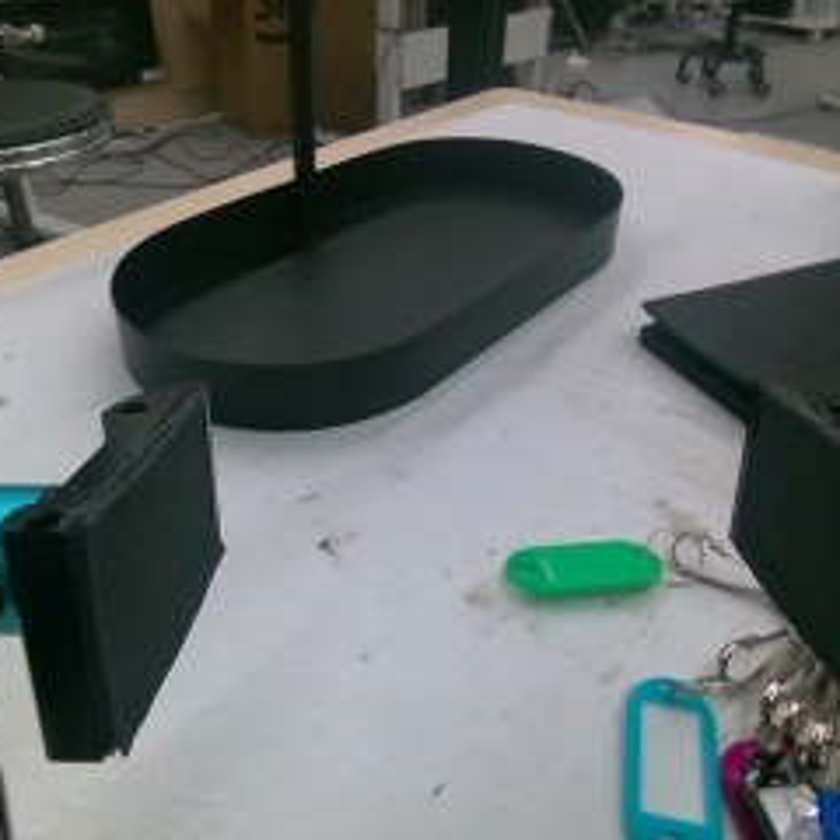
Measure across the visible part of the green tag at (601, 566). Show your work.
Real span: about 4.7 cm
Opposite edges: (509, 575), (659, 562)
Span in the image = sqrt((659 - 509)^2 + (575 - 562)^2) = 151 px
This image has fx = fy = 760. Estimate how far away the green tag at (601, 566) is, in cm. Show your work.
Depth = focal length * real span / span in the image = 760 * 4.7 / 151 = 23.7 cm
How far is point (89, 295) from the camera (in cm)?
37.0
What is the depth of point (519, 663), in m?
0.208
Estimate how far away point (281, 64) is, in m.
2.453
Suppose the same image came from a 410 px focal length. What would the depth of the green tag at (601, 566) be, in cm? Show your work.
Depth = focal length * real span / span in the image = 410 * 4.7 / 151 = 12.8 cm
